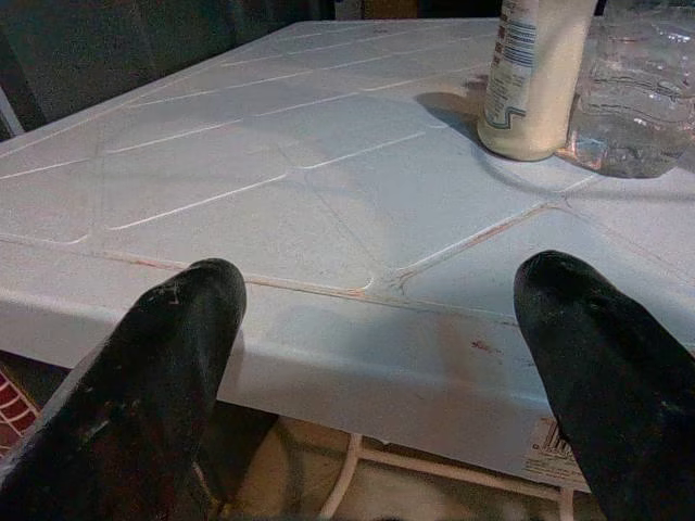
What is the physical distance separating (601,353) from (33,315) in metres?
0.198

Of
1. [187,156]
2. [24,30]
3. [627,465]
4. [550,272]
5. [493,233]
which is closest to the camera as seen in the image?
[627,465]

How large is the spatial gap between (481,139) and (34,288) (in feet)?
0.819

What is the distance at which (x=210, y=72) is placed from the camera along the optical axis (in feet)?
1.604

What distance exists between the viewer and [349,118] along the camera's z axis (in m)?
0.336

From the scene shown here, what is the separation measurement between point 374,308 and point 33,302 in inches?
5.29

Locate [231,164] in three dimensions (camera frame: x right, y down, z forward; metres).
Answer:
(-0.073, -0.059, 0.272)

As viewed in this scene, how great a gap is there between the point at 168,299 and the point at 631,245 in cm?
19.0

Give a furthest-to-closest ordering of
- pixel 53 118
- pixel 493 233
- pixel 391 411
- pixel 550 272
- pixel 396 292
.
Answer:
pixel 53 118 > pixel 493 233 > pixel 396 292 > pixel 391 411 > pixel 550 272

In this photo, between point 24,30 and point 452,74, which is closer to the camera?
point 24,30

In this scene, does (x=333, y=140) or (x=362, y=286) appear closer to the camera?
(x=362, y=286)

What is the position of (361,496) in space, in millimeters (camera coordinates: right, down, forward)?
(18, 434, 806)

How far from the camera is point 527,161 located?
0.259 metres

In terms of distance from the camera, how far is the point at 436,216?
8.32 inches

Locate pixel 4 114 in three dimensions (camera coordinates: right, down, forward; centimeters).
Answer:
(-26.6, -11.2, 33.8)

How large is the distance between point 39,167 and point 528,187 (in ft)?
0.979

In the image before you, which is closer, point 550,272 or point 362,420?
point 550,272

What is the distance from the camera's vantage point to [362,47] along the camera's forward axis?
1.874ft

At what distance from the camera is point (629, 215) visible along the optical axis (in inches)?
8.23

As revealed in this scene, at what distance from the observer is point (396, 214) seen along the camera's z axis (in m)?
0.214

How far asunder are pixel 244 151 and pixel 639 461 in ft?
0.893

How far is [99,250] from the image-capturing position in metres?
0.198

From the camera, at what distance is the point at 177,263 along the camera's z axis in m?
0.187
